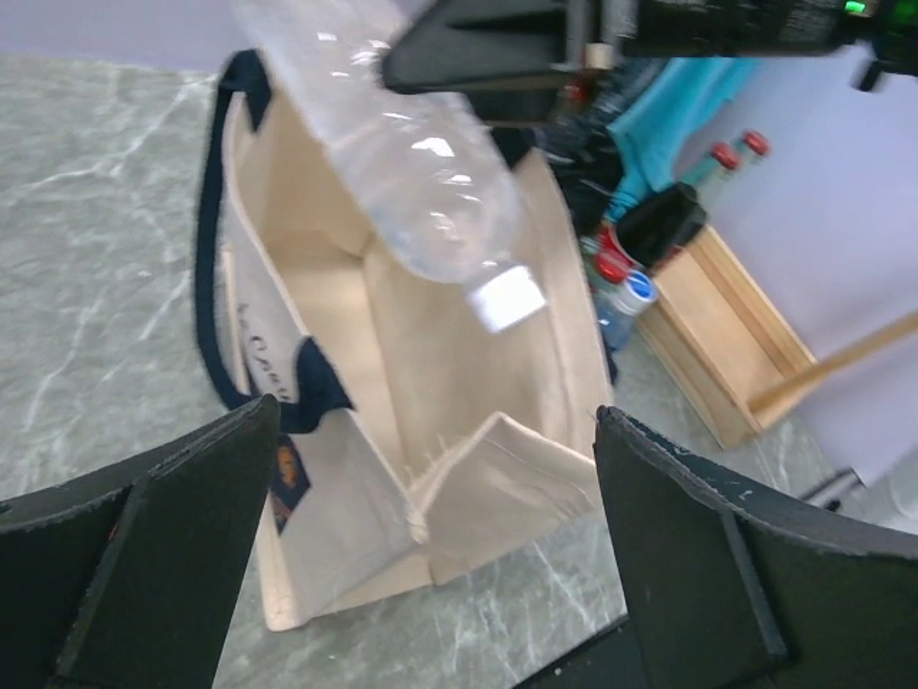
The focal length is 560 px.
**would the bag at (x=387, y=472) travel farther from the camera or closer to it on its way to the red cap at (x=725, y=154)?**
farther

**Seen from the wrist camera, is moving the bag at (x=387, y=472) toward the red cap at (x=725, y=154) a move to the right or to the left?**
right

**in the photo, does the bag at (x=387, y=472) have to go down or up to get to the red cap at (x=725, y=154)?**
up

